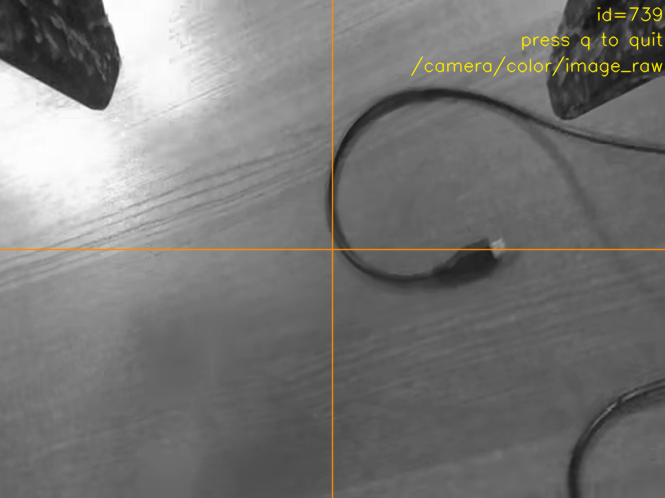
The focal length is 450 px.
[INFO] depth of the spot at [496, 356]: 32 centimetres
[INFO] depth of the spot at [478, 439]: 32 centimetres
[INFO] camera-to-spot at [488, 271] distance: 33 centimetres
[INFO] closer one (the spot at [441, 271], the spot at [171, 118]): The spot at [441, 271]
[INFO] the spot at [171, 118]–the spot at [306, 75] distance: 12 centimetres
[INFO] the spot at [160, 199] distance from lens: 38 centimetres
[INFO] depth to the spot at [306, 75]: 36 centimetres
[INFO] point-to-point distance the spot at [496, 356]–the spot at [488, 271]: 6 centimetres
